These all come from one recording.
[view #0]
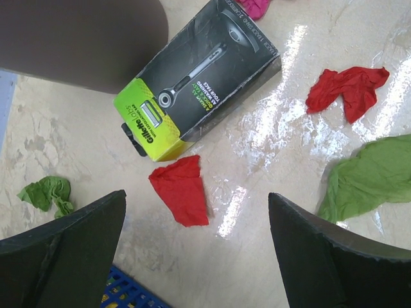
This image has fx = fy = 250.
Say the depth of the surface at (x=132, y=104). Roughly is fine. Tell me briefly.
It's 30 cm away.
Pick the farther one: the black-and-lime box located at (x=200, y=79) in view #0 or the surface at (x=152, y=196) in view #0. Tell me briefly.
Looks like the surface at (x=152, y=196) in view #0.
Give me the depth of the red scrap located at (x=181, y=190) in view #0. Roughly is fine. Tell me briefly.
The depth is 33 cm.
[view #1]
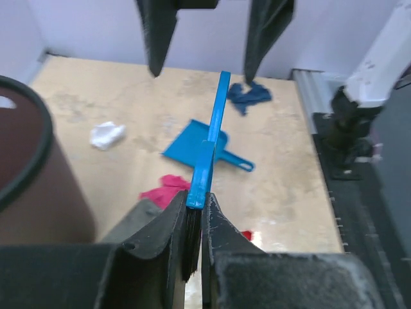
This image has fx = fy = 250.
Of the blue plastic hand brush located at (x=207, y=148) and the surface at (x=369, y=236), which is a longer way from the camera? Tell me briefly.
I'd go with the surface at (x=369, y=236).
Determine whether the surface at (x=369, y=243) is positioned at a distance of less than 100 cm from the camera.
Yes
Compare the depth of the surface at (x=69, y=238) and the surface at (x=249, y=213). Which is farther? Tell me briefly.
Farther: the surface at (x=249, y=213)
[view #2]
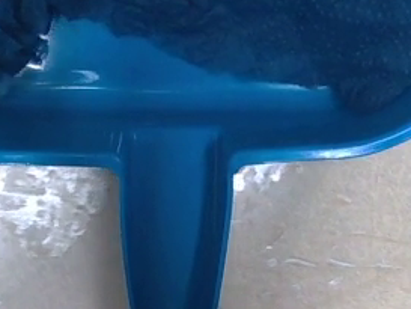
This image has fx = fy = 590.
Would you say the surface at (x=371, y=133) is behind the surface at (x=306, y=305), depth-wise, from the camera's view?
No
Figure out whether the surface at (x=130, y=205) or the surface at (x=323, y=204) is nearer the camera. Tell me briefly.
Pretty sure it's the surface at (x=130, y=205).
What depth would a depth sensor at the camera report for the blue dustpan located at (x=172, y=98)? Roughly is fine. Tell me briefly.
About 12 cm.
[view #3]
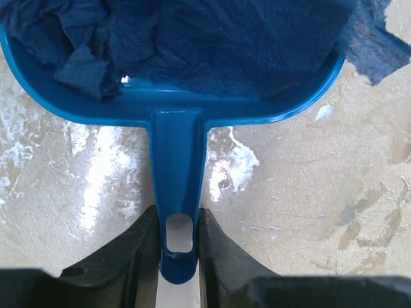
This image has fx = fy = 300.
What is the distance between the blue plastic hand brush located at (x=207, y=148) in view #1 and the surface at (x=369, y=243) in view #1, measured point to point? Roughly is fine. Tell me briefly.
Best guess: 46 cm.
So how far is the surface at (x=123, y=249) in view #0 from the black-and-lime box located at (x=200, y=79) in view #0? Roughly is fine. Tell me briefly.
They're about 27 cm apart.
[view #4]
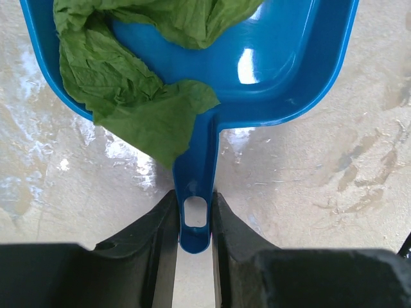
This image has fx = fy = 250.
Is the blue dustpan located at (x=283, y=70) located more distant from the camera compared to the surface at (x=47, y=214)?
No
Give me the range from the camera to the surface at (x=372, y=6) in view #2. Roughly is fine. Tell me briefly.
About 10 cm.
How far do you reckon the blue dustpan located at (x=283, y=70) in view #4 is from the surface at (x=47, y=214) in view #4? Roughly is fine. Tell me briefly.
Estimated: 16 cm.
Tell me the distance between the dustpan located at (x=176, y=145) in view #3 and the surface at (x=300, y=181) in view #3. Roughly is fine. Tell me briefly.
About 7 cm, straight-line.
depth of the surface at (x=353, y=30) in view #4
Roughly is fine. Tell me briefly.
Depth: 12 cm.
